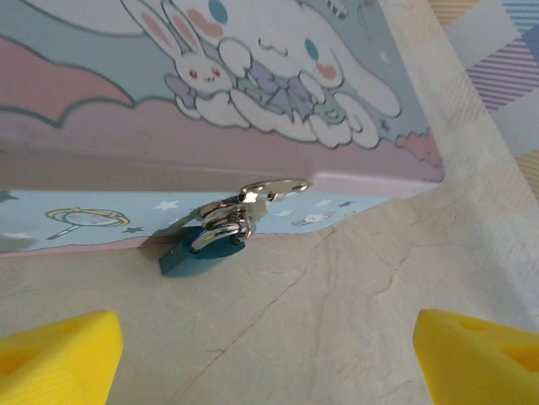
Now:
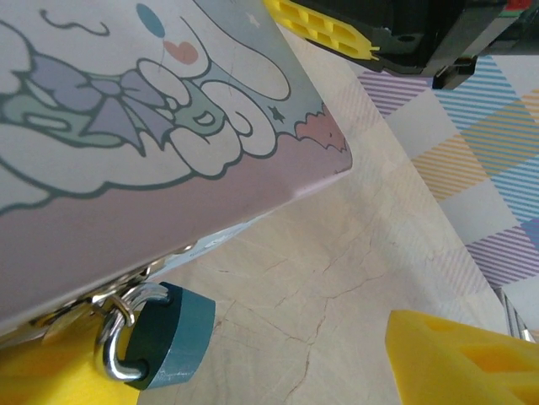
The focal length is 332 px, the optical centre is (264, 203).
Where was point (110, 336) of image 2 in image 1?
moved
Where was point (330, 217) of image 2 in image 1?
hidden
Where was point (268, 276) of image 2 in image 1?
[368, 213]
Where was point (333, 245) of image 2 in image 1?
[421, 208]
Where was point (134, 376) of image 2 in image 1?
moved
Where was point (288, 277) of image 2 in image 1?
[382, 219]
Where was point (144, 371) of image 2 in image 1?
on the gripper
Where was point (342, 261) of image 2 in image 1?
[427, 222]
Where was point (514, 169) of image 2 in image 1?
out of view
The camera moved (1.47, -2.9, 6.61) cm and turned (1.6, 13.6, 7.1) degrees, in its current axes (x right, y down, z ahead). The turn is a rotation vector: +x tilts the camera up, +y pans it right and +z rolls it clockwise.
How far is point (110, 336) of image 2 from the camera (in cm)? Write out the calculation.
In image 1: it moved, so can't triangulate
Depth: about 7.1 cm
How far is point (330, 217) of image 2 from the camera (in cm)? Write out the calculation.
In image 1: hidden, so can't triangulate
Depth: about 24.6 cm
